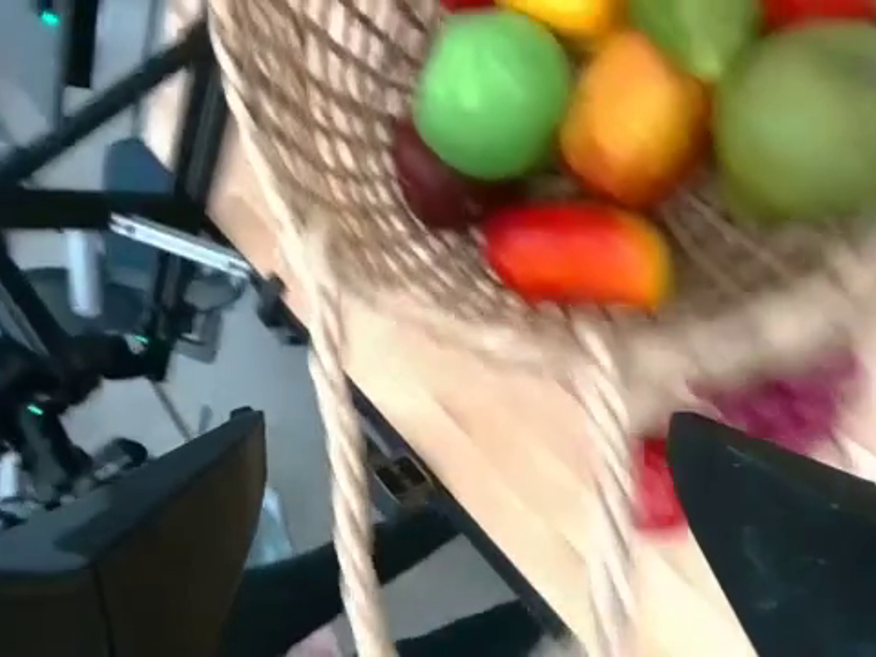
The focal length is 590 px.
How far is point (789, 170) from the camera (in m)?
0.217
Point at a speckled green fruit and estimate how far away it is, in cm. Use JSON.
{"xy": [495, 75], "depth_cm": 28.1}
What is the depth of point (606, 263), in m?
0.276
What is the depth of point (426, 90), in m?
0.302
